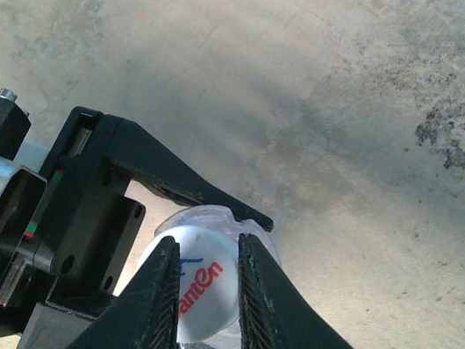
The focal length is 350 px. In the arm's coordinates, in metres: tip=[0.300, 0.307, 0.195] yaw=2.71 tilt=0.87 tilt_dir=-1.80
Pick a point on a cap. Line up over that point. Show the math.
Cap: at (206, 288)
Going straight down, the gripper lands at: (218, 255)
Gap right in the picture ≈ -0.004 m
Gap up in the picture ≈ -0.010 m
Picture right, in the arm's axes = (cos(yaw), sin(yaw)) = (cos(2.71), sin(2.71)) = (-0.908, 0.418)
Picture up, in the arm's axes = (-sin(yaw), cos(yaw)) = (-0.418, -0.908)
Move = gap right × picture right + gap up × picture up = -0.004 × (-0.908, 0.418) + (-0.010) × (-0.418, -0.908) = (0.008, 0.007) m
New position = tip + move = (0.300, 0.307) + (0.008, 0.007) = (0.308, 0.314) m
Distance to move = √(0.008² + 0.007²) = 0.011 m
Already lined up (within 0.02 m)? 0.011 < 0.02, so yes
